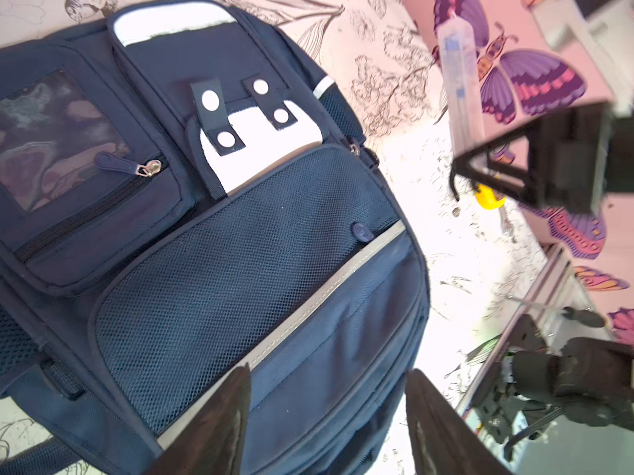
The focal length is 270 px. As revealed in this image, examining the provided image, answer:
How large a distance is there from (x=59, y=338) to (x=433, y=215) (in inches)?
17.68

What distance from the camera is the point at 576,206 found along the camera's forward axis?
169 mm

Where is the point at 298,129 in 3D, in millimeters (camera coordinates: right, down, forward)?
(-18, -99, 261)

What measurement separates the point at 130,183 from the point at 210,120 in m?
0.08

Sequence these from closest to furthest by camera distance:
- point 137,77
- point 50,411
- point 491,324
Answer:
1. point 50,411
2. point 137,77
3. point 491,324

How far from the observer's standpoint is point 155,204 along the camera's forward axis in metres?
0.20

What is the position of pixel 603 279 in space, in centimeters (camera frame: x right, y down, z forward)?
(58.7, 8.0, 52.4)

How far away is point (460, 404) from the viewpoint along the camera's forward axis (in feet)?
1.22

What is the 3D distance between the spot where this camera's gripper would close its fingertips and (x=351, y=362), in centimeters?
11.4

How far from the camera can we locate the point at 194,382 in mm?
176

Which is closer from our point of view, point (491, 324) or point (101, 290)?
point (101, 290)

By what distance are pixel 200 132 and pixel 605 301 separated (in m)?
0.80

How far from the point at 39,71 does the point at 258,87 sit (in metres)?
0.17

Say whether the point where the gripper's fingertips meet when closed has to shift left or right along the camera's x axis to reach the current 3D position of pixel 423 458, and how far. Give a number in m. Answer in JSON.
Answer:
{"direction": "right", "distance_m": 0.029}

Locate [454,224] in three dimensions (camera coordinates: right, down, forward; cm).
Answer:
(23.6, -2.1, 44.7)

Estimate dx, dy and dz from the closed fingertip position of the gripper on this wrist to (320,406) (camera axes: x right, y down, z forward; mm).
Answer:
(0, 61, 93)

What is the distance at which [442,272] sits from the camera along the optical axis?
1.353ft

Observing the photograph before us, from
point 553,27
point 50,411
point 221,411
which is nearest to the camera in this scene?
point 221,411

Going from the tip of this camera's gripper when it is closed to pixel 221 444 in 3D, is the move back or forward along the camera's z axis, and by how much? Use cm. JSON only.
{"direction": "back", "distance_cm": 2.3}

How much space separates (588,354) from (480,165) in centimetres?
27.6

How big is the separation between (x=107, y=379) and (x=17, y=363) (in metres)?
0.08

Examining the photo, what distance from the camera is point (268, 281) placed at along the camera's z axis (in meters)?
0.21

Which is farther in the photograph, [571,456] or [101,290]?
[571,456]

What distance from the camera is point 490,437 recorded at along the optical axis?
0.38 m

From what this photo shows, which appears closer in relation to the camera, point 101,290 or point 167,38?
point 101,290

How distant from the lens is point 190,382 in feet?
0.58

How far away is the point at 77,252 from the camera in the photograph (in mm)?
190
